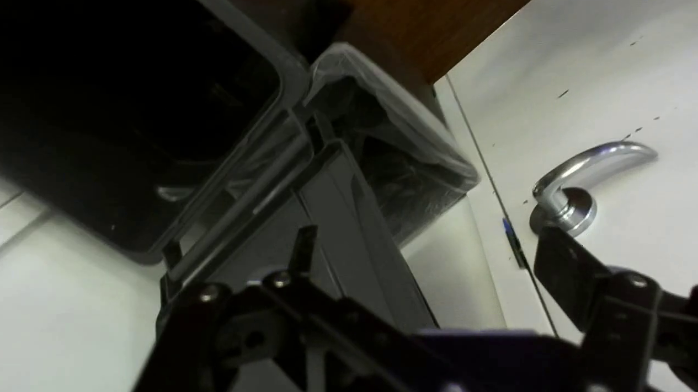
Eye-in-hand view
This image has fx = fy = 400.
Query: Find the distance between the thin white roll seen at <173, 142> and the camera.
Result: This photo doesn't show any thin white roll.
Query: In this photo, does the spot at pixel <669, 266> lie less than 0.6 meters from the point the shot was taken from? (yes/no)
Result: yes
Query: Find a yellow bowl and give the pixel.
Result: I don't see any yellow bowl in this image.
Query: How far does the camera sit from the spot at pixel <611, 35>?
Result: about 0.746 meters
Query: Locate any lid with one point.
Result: <259, 240>
